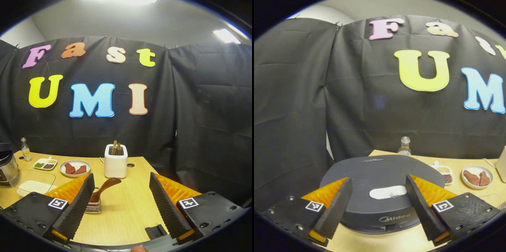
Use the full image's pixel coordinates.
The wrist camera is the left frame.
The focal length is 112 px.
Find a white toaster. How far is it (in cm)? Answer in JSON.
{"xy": [115, 163], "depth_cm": 56.3}
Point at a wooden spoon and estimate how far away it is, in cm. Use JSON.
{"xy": [103, 185], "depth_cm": 29.7}
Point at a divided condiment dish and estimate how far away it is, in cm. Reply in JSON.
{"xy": [45, 163], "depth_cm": 61.6}
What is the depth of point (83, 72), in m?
0.804
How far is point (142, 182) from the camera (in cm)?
53.1
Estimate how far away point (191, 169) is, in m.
0.778
